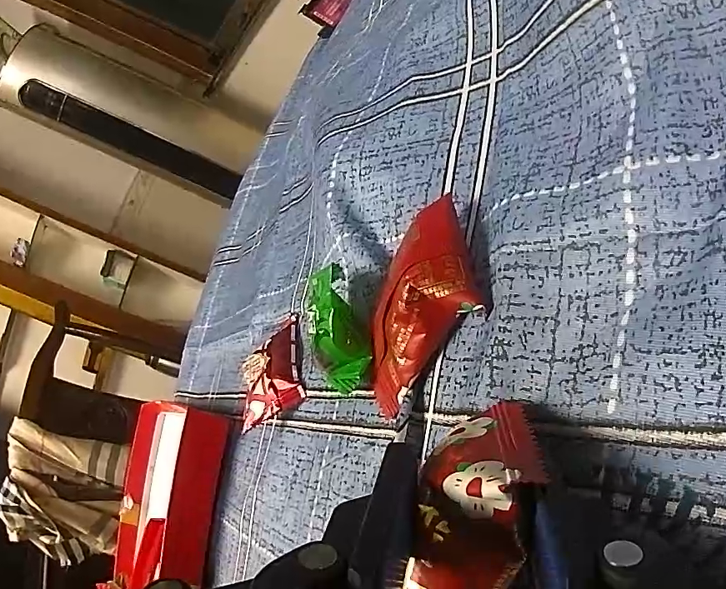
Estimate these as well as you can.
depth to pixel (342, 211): 237 millimetres
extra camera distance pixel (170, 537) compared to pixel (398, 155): 61 millimetres
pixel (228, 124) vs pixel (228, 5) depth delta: 260 millimetres
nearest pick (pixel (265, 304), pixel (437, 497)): Pixel (437, 497)
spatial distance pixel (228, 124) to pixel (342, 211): 1931 millimetres
